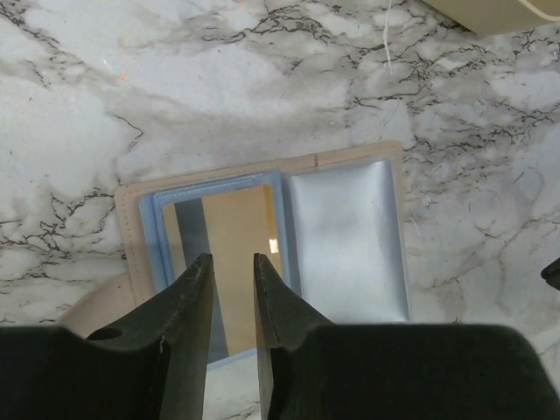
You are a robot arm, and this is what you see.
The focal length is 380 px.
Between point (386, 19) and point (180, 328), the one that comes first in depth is point (180, 328).
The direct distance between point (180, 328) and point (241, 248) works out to 122 mm.
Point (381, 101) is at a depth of 217 mm.
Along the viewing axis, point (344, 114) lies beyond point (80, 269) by 42 mm.
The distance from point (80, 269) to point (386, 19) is 201 mm.
